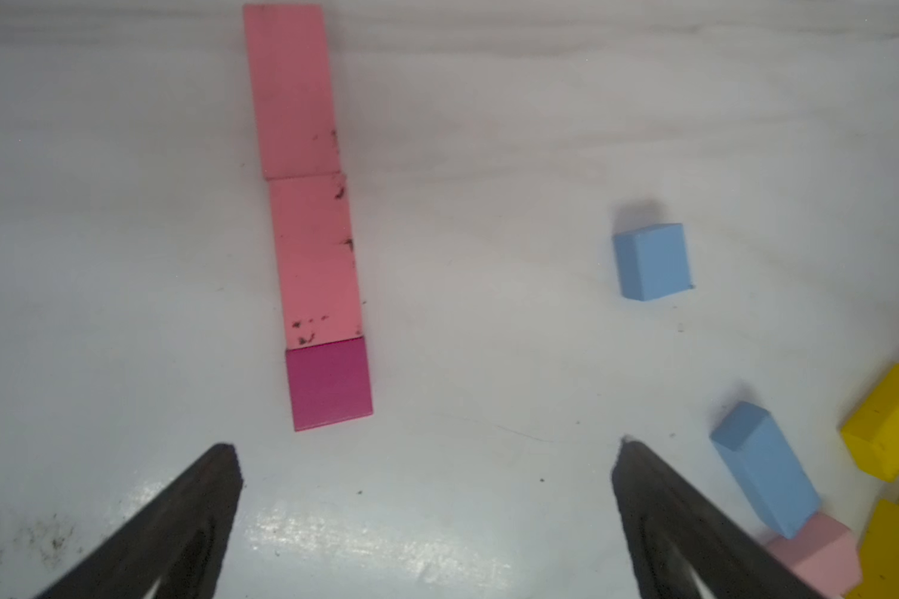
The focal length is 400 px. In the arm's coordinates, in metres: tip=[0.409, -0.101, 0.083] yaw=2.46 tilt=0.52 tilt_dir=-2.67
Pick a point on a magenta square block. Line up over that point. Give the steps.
Magenta square block: at (330, 383)
Going straight down, the gripper lands at: (388, 366)
Gap right in the picture: about -0.024 m
Gap up in the picture: about 0.000 m
Picture right, in the arm's axes = (cos(yaw), sin(yaw)) = (cos(2.46), sin(2.46)) = (-0.777, 0.630)
Picture up, in the arm's axes = (-sin(yaw), cos(yaw)) = (-0.630, -0.777)
Move = gap right * picture right + gap up * picture up = -0.024 * (-0.777, 0.630) + 0.000 * (-0.630, -0.777) = (0.019, -0.015) m
Goal = tip + move = (0.409, -0.101) + (0.019, -0.015) = (0.428, -0.116) m
Distance to move = sqrt(0.019^2 + (-0.015)^2) = 0.024 m
Lined up already (within 0.02 m)? 0.024 >= 0.02, so no
